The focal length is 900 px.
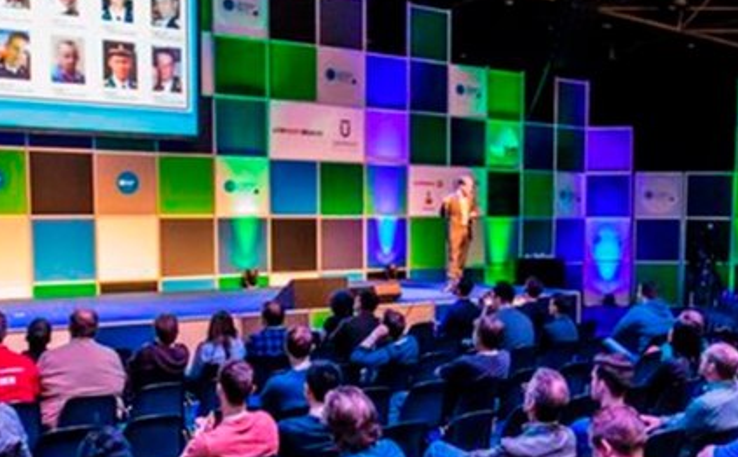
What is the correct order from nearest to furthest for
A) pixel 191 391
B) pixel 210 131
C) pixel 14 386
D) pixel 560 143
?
pixel 14 386 < pixel 191 391 < pixel 210 131 < pixel 560 143

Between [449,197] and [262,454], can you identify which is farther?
[449,197]

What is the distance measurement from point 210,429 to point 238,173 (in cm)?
781

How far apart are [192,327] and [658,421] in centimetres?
568

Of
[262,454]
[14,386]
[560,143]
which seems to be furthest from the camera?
[560,143]

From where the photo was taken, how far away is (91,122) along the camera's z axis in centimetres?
945

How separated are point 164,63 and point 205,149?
192 cm

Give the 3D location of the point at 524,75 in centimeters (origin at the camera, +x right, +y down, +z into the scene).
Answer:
(265, -260, 1513)

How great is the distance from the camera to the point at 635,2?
62.2ft

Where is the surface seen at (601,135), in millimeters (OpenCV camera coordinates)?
(4297, -1737, 16248)

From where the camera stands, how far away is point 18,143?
423 inches

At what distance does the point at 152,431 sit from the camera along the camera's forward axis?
4.92 meters

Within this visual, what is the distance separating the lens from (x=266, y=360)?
7.22 meters

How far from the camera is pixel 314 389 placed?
438 centimetres

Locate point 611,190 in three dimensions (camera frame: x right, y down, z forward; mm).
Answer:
(4517, -706, 16290)

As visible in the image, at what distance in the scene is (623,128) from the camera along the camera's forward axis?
1615cm

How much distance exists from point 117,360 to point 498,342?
258 centimetres

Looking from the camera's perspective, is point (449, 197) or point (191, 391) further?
point (449, 197)

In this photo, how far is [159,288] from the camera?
11.4m

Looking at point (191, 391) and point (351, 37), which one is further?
point (351, 37)

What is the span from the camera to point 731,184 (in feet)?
51.1

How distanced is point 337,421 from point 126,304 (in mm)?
7054

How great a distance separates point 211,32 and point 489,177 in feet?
17.3
